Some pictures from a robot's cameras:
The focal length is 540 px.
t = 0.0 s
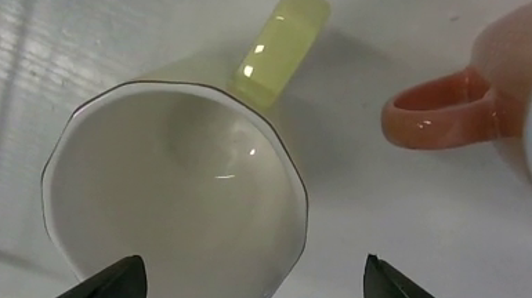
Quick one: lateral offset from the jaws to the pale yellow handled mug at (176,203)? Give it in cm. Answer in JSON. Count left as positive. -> {"left_cm": 3.9}
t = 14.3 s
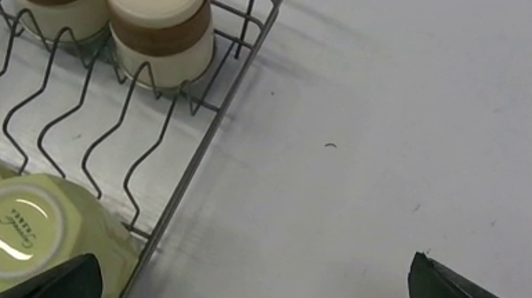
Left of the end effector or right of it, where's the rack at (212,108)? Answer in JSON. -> {"value": "left"}
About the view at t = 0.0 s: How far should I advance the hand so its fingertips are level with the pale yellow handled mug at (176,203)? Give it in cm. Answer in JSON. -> {"value_cm": 7.5}
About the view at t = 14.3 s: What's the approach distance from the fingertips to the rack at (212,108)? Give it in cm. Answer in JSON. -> {"value_cm": 25.0}
